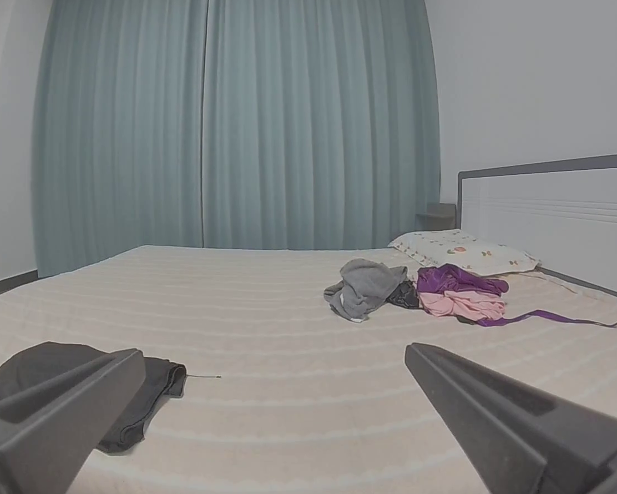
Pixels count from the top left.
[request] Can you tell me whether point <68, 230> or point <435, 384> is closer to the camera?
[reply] Point <435, 384> is closer.
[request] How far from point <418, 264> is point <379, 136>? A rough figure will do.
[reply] Roughly 3 ft in a straight line.
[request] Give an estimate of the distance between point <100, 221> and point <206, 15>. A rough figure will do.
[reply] Roughly 6 ft in a straight line.
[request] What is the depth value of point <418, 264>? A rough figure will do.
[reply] That's 4 ft.
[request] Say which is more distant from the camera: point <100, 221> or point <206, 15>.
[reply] Point <100, 221>, I'd say.
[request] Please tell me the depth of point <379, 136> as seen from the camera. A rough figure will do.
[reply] The depth is 6 ft.
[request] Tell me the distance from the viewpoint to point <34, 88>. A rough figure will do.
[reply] That's 5 ft.
